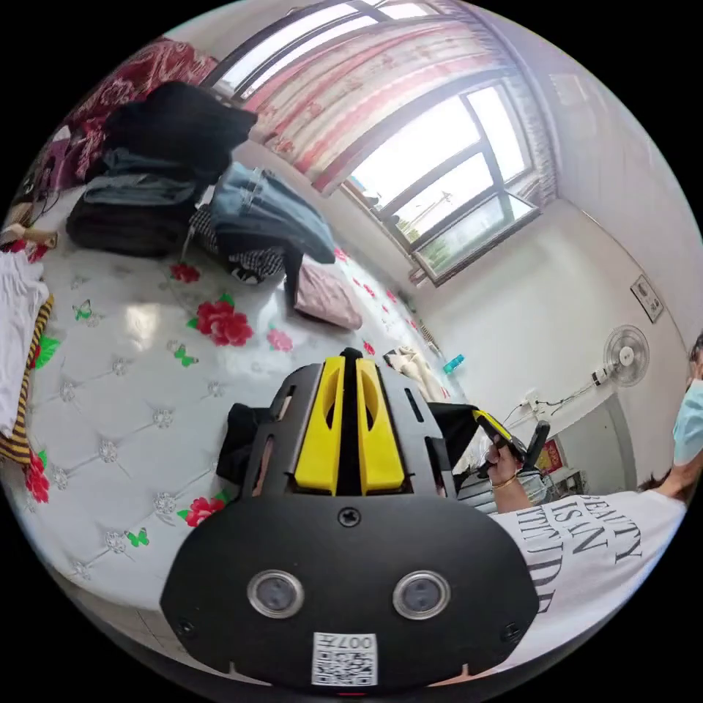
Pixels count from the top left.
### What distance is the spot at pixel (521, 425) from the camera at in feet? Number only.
7.0

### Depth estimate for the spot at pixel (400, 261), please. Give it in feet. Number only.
9.5

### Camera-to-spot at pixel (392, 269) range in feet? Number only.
9.8

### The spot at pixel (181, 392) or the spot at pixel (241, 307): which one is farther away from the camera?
spot at pixel (241, 307)

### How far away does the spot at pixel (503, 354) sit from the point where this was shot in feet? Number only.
8.0

